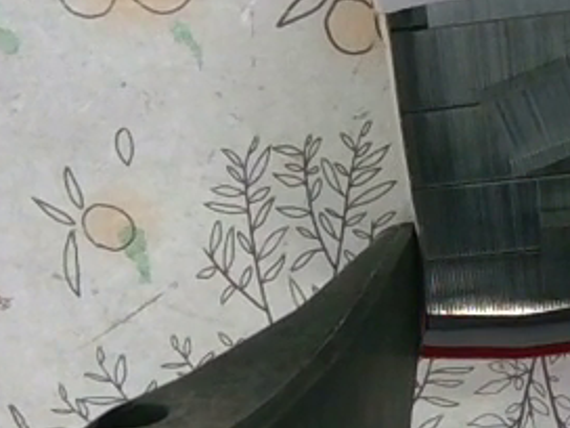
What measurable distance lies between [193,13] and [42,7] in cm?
2.1

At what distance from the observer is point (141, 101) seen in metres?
0.148

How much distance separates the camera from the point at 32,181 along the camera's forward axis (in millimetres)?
156

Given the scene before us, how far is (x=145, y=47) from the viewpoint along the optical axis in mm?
144

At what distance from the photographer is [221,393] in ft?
0.283

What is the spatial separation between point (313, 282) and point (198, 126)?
0.032 metres

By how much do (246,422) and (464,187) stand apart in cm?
6.8

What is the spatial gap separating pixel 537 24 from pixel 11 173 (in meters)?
0.085

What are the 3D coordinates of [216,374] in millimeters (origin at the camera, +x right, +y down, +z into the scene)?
(-6, 15, 92)

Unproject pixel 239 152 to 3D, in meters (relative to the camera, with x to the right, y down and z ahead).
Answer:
(-0.006, -0.010, 0.149)

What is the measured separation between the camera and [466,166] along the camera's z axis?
131 mm

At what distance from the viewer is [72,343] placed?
169mm

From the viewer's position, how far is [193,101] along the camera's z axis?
0.480 feet

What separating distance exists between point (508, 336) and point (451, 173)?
1.12 inches

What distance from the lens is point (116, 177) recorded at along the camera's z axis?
0.506 feet

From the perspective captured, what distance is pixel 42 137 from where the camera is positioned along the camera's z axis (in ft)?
0.501

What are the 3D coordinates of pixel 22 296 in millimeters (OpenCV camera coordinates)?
(-41, 13, 167)

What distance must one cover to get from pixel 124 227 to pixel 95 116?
19 millimetres
